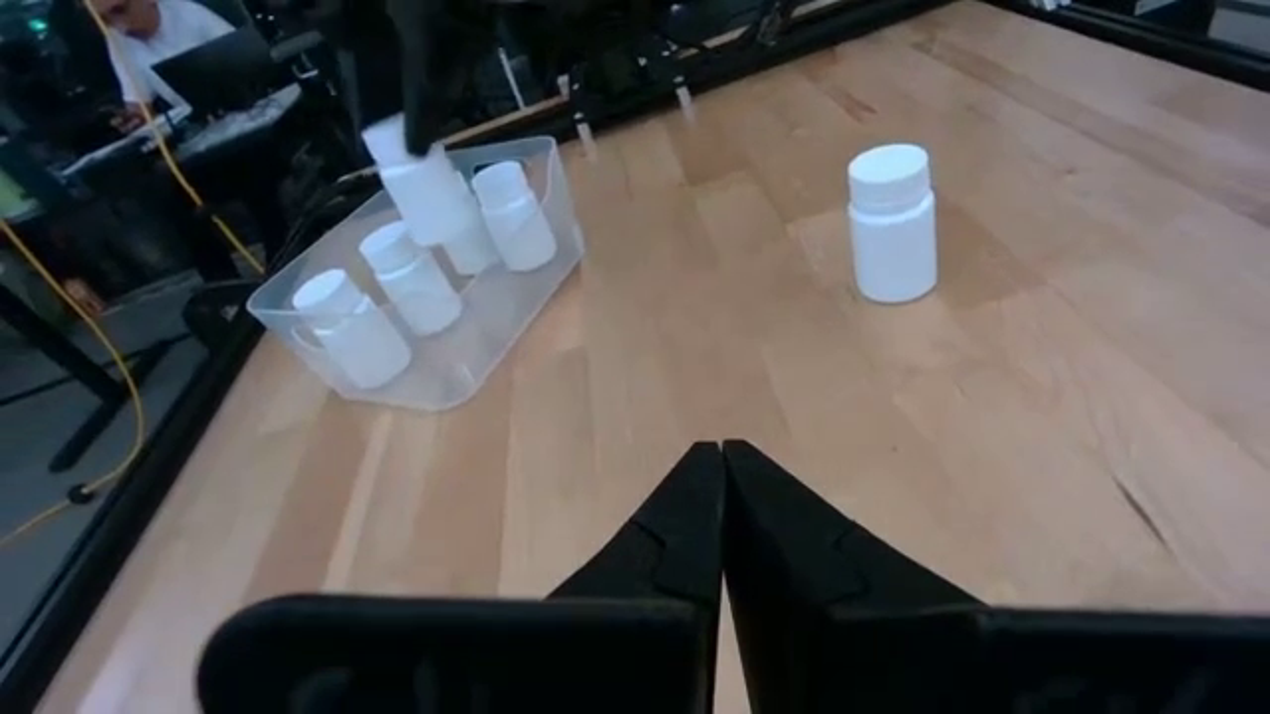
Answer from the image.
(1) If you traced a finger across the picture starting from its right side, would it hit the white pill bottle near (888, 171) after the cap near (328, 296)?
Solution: no
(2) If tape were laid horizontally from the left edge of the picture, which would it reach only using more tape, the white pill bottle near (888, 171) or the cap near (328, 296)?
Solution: the white pill bottle
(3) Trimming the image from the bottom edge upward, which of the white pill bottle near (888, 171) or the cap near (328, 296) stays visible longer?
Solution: the white pill bottle
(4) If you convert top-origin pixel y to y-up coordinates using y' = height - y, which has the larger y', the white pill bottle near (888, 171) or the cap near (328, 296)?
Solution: the white pill bottle
